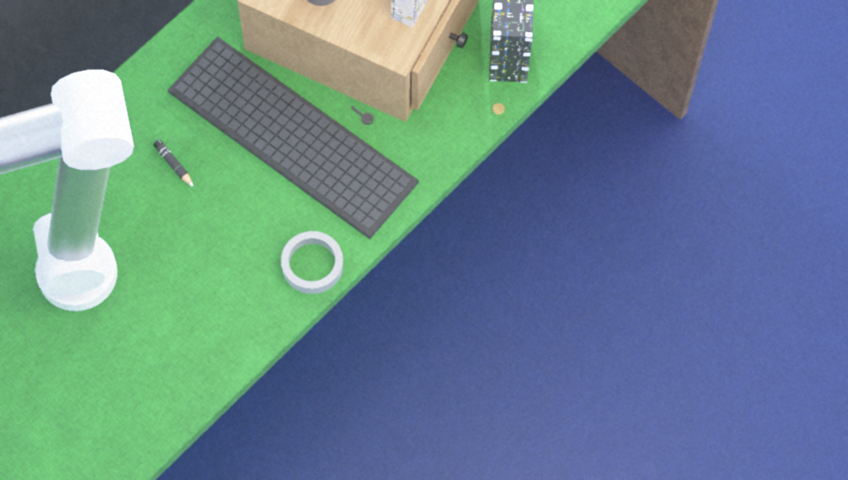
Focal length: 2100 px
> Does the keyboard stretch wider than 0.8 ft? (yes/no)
no
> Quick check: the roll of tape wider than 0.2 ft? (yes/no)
yes
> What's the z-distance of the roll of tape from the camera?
11.2 ft
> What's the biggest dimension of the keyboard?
1.4 ft
